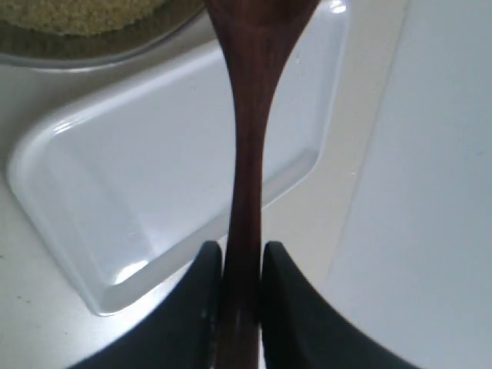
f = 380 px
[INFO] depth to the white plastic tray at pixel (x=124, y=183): 24.5 centimeters
